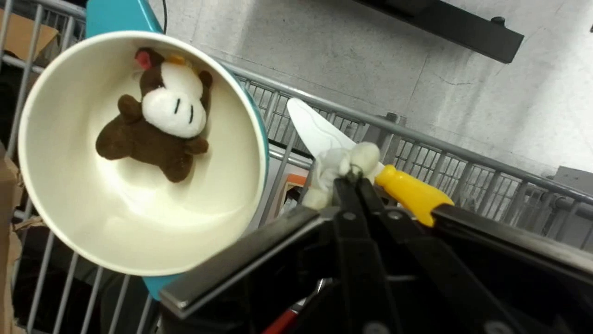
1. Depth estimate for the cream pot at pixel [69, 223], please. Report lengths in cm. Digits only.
18.7
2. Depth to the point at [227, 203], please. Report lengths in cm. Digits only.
22.8
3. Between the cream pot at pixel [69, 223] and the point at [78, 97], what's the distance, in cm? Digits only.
6.9
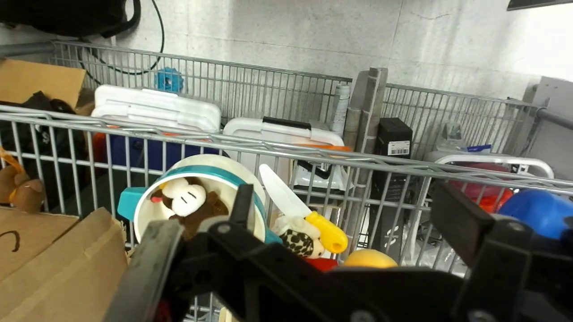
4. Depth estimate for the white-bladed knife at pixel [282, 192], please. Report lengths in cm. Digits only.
35.7
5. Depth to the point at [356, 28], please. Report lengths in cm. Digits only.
97.0
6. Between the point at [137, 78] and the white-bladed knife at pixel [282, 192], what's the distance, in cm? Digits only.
87.4
